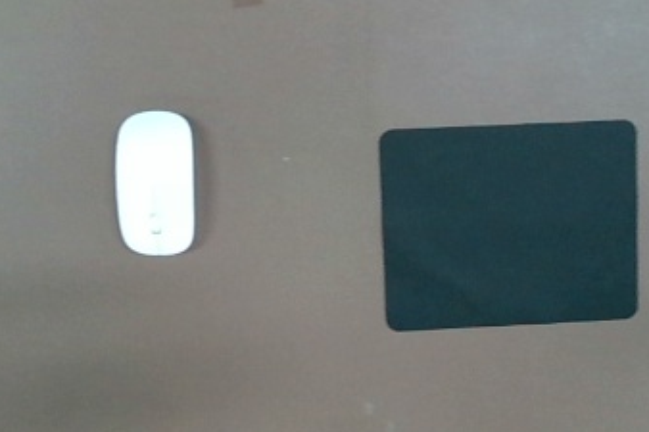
Of right or left, which half of the picture contains the mouse?
a: right
b: left
Answer: b
Is it true that the mouse is anywhere but the right half of the image?
a: yes
b: no
Answer: a
